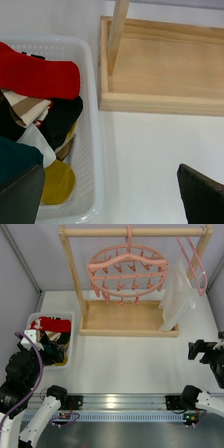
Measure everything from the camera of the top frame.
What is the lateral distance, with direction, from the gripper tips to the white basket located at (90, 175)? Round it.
left 3 centimeters
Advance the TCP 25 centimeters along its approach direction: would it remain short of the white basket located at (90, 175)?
no
